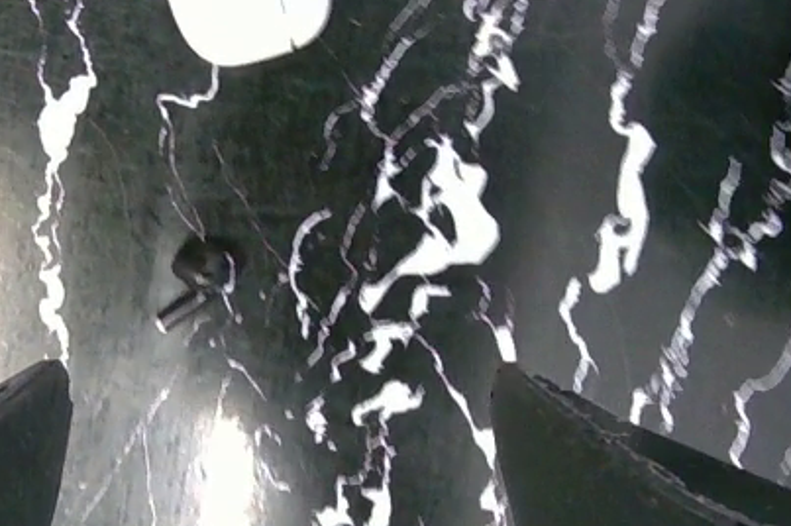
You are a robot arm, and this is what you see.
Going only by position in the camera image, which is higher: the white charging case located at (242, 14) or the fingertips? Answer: the white charging case located at (242, 14)
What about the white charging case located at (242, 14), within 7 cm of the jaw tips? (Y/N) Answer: N
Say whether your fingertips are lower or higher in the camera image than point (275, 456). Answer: higher
